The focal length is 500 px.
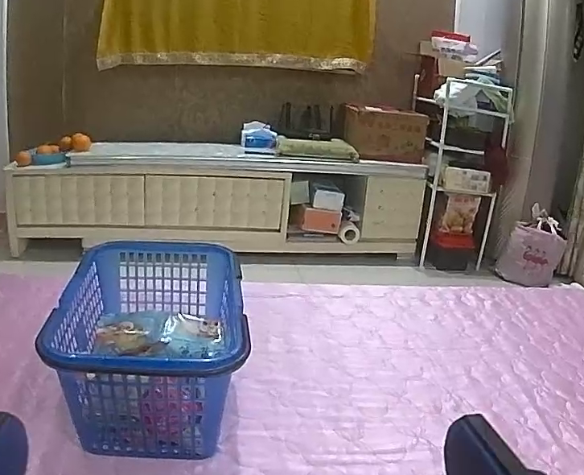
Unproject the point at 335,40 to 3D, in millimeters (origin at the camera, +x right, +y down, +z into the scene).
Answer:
(202, -838, 1993)

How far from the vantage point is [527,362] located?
63.0cm

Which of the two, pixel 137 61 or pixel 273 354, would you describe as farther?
pixel 137 61

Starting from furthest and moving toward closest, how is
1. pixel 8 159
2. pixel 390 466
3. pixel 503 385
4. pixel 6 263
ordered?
pixel 8 159 > pixel 6 263 > pixel 503 385 > pixel 390 466

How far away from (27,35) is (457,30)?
6.363 feet

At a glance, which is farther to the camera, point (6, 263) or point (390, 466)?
point (6, 263)

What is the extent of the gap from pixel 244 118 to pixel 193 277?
63.65 inches

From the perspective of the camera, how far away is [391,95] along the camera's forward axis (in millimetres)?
2177

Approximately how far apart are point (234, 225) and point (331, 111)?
69.4 centimetres

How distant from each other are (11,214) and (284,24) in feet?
4.409

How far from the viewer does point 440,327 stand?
27.95 inches

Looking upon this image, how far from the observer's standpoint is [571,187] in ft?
6.751

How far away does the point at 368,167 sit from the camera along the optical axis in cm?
191.9

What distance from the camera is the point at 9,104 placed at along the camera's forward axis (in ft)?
6.161

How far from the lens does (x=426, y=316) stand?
0.740m

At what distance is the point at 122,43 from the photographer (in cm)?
181.3

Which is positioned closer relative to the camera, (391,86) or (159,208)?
(159,208)

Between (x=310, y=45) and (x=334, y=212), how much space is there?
0.712 metres

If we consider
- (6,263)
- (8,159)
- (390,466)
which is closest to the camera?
(390,466)

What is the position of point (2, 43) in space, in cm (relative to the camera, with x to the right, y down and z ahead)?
(-120.9, -86.3, 173.7)

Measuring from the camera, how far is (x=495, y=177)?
1.962 meters

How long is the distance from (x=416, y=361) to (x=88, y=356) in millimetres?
429

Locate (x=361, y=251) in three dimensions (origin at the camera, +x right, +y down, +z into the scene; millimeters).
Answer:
(292, 57, 2058)
